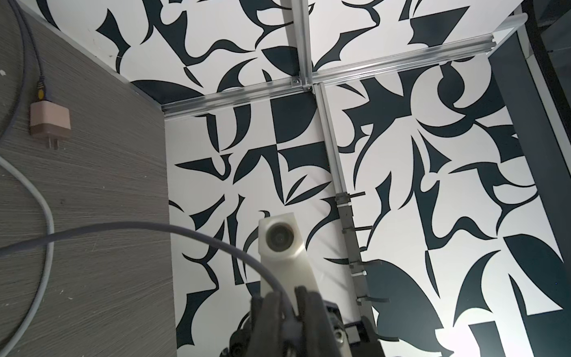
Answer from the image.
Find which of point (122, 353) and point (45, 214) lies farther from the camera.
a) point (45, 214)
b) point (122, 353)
b

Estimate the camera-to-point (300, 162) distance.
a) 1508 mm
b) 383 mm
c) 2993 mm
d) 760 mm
d

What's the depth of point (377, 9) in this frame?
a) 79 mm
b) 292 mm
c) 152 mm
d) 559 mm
d

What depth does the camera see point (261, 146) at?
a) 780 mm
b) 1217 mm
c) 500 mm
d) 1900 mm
a

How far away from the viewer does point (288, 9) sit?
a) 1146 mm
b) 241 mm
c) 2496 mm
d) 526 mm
d

